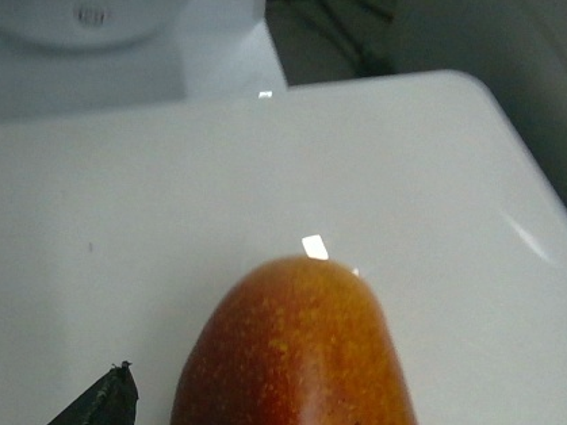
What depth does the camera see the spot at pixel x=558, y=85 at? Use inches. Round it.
9 inches
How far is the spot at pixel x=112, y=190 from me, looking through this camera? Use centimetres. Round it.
21 centimetres
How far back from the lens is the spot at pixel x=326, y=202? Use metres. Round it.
0.22 metres
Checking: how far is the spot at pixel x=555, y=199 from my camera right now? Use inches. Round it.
9 inches
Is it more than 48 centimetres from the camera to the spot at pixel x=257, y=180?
no
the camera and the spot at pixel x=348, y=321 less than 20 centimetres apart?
yes
